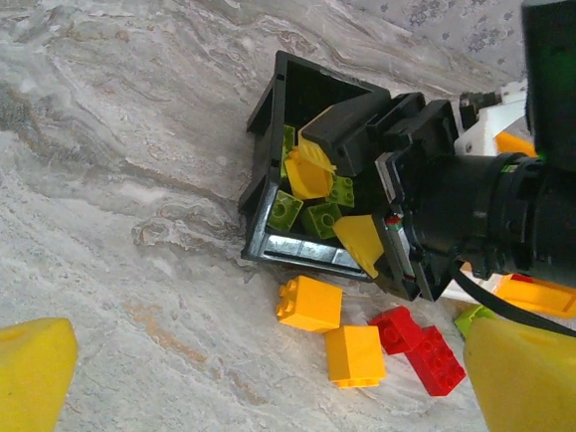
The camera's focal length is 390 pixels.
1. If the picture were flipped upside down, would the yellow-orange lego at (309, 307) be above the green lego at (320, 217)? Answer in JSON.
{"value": "yes"}
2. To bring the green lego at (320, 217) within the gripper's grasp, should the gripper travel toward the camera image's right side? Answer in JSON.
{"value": "yes"}
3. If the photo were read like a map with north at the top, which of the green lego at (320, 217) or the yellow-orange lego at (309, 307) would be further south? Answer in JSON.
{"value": "the yellow-orange lego"}
